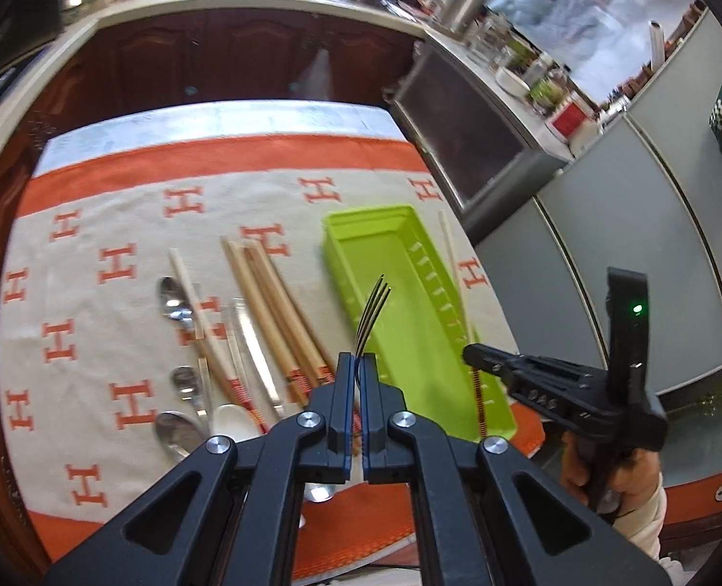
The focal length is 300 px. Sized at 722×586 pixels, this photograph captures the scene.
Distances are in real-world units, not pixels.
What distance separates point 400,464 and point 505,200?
2.649 feet

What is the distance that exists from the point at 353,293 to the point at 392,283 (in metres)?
0.081

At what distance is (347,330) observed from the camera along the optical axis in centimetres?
30.5

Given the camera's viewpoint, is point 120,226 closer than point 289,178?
Yes

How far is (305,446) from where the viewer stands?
73mm

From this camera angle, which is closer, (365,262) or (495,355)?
(495,355)

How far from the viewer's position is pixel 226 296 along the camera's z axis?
0.273m

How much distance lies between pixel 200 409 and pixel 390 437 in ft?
0.721

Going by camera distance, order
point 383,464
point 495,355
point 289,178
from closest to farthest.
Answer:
point 383,464, point 495,355, point 289,178

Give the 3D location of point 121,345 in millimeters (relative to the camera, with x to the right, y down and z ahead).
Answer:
(-228, 54, 212)

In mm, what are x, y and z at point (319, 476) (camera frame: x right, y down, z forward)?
(-11, 49, 67)

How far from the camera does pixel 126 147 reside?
28.7 cm

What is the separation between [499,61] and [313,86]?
64.2 centimetres

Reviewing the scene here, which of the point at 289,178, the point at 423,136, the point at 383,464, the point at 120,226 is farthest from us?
the point at 423,136

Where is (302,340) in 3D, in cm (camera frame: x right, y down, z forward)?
(-5.6, 4.5, 27.7)

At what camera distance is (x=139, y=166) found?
283 millimetres

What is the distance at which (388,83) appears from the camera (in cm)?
92.4

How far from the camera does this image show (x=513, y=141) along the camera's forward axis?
1.994ft

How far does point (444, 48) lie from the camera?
66.2 cm

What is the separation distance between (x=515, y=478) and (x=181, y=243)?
332 mm

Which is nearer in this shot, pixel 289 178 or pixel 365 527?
pixel 365 527

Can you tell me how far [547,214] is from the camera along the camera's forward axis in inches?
23.51

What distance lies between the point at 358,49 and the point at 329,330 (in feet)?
3.176
